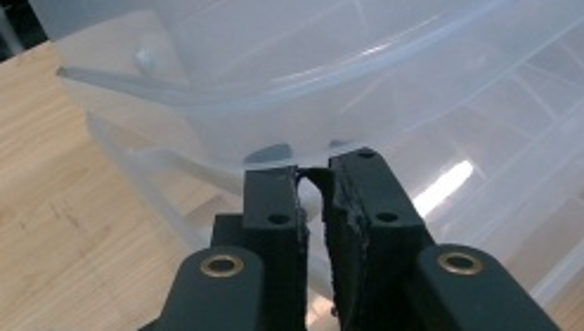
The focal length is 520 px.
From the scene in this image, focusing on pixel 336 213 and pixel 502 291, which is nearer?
pixel 502 291

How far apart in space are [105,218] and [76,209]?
0.074 feet

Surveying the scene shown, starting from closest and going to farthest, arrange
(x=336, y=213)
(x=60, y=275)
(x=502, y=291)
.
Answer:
(x=502, y=291)
(x=336, y=213)
(x=60, y=275)

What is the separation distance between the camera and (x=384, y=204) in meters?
0.092

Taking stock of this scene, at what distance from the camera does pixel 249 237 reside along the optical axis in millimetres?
87

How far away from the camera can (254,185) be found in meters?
0.106

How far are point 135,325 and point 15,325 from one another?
0.220ft

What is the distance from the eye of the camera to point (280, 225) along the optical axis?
8.8 cm

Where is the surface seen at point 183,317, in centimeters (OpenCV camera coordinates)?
(-1.4, 2.0, 6.6)

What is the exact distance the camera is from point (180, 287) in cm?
7.3

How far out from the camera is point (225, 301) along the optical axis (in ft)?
0.228

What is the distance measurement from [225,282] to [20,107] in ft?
1.278

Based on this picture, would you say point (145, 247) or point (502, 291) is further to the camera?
point (145, 247)

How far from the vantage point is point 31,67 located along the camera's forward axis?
0.438 metres

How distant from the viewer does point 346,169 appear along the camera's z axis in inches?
4.27

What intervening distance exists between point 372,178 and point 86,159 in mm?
293

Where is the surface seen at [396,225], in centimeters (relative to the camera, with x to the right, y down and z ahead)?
(1.7, 1.0, 8.5)

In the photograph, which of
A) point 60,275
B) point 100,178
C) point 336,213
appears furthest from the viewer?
point 100,178

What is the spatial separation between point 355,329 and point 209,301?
0.106 ft

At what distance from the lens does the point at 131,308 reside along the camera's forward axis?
26.3cm

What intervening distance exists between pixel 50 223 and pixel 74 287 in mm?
55

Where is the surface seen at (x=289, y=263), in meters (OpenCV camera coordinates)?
(0.000, 0.017, 0.088)
